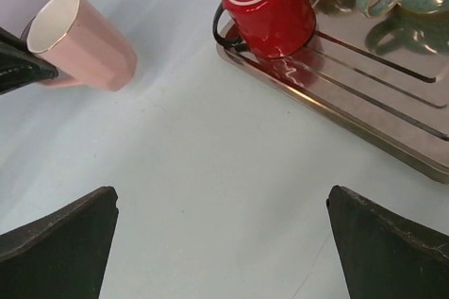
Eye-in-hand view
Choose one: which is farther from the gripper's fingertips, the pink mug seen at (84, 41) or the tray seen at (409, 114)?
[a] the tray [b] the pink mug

b

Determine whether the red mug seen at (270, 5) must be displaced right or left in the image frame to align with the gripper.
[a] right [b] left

b

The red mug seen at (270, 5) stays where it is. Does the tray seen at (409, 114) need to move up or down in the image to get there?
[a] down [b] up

b

